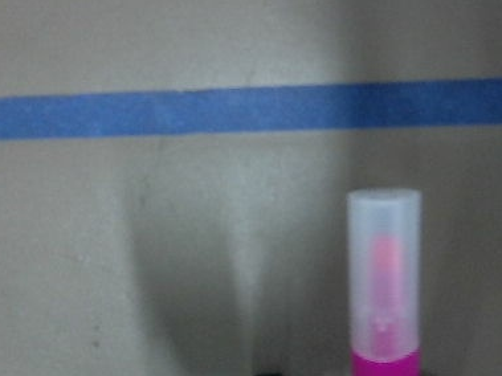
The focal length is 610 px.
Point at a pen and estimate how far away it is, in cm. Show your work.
Position in the image: (384, 217)
Opposite edges: (351, 347), (419, 347)
Size in pixels = 419 - 351 = 68 px
True size ≈ 1.5 cm
Depth = focal length × true size / size in pixels = 610 × 1.5 / 68 = 13.5 cm
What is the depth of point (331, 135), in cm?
14.0
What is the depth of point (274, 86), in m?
0.139
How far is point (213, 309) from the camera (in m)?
0.150
